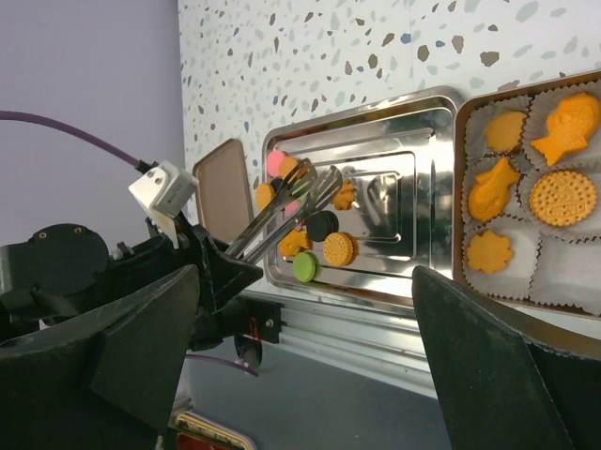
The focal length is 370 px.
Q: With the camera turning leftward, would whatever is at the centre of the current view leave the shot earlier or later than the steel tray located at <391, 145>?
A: Later.
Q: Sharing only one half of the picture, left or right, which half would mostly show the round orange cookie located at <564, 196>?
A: Right.
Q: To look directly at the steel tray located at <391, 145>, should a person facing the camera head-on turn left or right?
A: Left.
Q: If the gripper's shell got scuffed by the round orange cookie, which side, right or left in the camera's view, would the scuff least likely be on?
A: Left.
